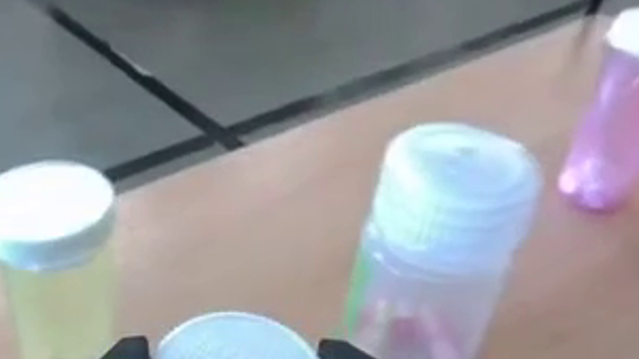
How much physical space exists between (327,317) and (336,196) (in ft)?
0.200

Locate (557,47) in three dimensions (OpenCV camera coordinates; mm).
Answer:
(112, -62, 371)

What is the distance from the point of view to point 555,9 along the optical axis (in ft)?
10.854

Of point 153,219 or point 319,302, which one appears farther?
point 153,219

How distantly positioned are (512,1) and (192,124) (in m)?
1.800

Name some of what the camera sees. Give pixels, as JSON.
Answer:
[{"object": "clear bottle", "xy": [438, 270]}]

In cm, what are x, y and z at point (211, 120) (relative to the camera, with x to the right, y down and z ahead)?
(-36.0, -19.4, 227.3)

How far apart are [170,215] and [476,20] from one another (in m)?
3.085

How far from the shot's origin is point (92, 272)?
13.0 centimetres

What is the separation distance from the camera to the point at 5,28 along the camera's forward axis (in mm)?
2724

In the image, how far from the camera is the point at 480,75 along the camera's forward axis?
0.340 metres

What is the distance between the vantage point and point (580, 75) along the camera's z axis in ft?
1.139

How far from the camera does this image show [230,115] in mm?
2297

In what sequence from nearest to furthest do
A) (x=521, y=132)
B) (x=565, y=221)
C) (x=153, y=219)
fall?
(x=153, y=219) → (x=565, y=221) → (x=521, y=132)

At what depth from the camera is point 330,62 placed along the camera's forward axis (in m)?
2.701

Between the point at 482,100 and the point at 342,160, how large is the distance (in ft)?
0.271

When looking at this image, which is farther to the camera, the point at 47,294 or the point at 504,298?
the point at 504,298

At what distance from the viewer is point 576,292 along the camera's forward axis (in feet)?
0.716
